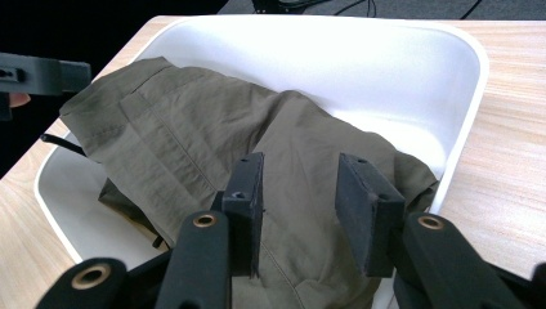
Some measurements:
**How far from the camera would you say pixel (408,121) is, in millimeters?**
209 millimeters.

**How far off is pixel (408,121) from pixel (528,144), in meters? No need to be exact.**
0.07 meters.

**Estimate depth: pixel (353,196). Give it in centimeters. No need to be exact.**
9 centimeters.

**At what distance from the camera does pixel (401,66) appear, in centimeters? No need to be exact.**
18 centimeters.

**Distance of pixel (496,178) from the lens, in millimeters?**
182 millimeters.

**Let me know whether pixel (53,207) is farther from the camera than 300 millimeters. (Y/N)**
N.

